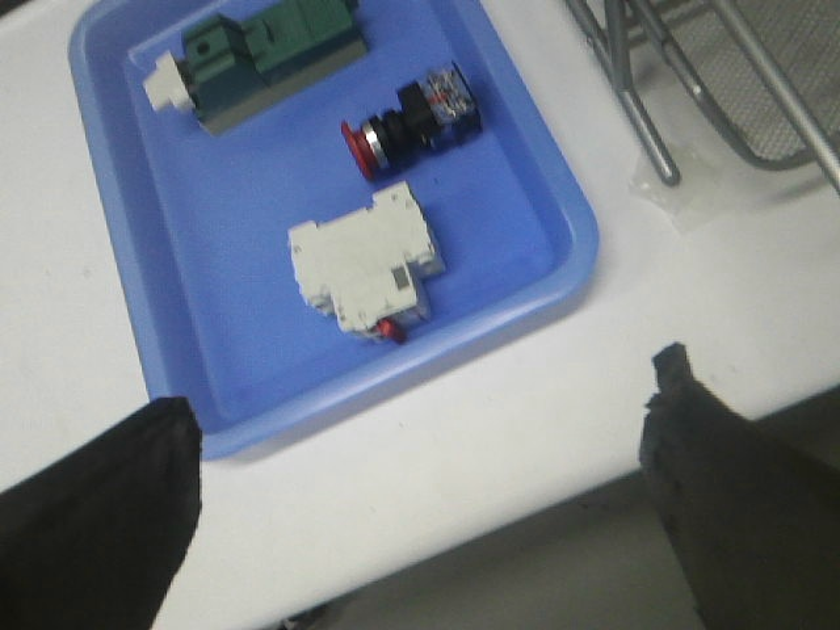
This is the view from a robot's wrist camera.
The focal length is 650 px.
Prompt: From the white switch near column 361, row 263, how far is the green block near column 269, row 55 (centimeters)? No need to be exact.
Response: 15 cm

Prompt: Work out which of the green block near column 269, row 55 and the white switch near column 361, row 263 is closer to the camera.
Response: the white switch

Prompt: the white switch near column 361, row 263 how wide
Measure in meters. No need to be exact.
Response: 0.08 m

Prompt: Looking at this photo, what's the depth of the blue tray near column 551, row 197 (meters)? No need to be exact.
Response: 0.33 m

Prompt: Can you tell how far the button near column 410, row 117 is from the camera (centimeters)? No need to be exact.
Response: 36 cm

